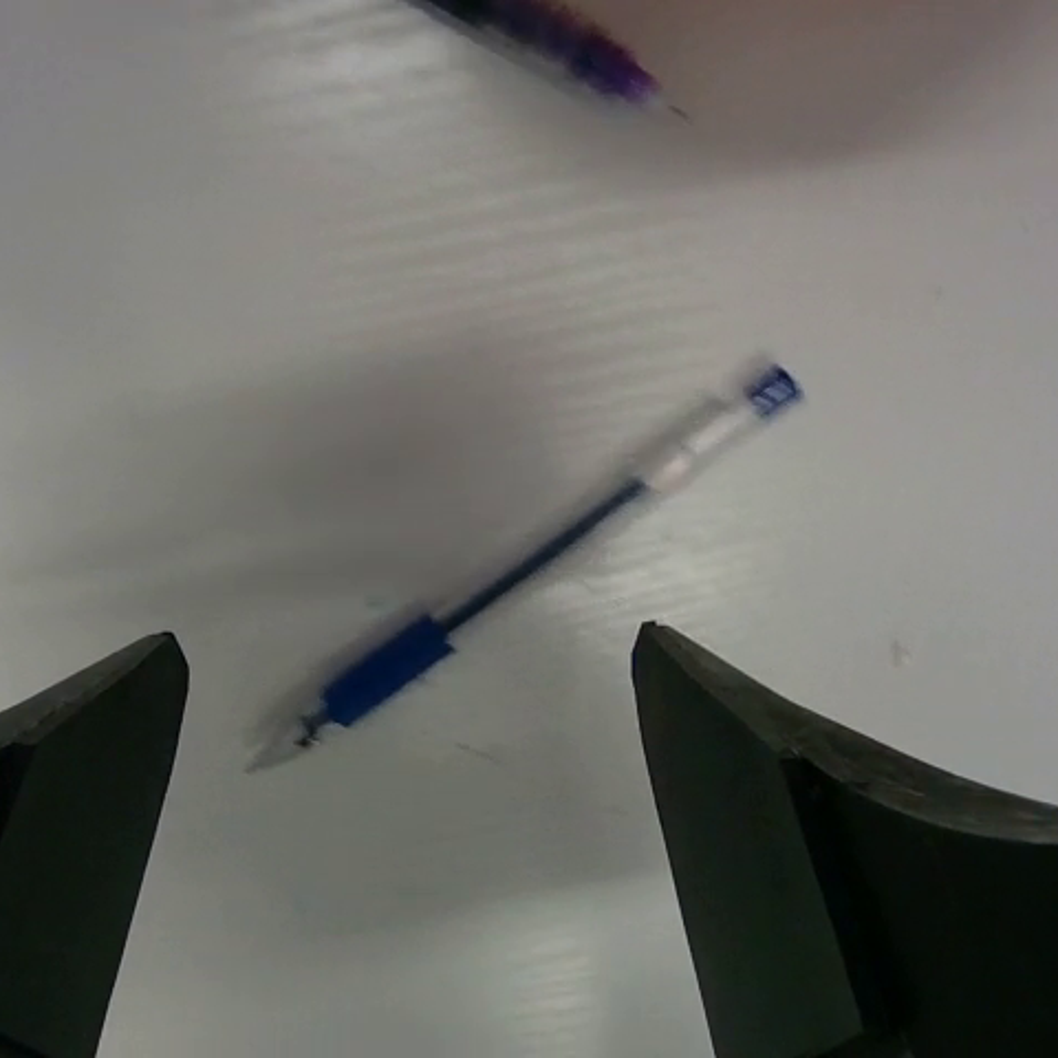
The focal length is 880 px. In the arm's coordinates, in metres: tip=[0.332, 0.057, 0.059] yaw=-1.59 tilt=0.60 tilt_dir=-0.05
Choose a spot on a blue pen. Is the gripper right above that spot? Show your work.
Blue pen: pixel (739, 413)
Going straight down, the gripper lands at: (410, 580)
Offset right in the picture ~ 0.066 m
Offset up in the picture ~ 0.034 m
Picture right, in the arm's axes = (cos(yaw), sin(yaw)) = (cos(-1.59), sin(-1.59)) = (-0.019, -1.000)
Picture up, in the arm's axes = (-sin(yaw), cos(yaw)) = (1.000, -0.019)
Move = offset right * picture right + offset up * picture up = 0.066 * (-0.019, -1.000) + 0.034 * (1.000, -0.019) = (0.033, -0.067) m
Target = tip + move = (0.332, 0.057) + (0.033, -0.067) = (0.365, -0.010) m
Length of the move = sqrt(0.033**2 + (-0.067)**2) = 0.075 m
Lined up (within 0.02 m)? 0.075 >= 0.02, so no
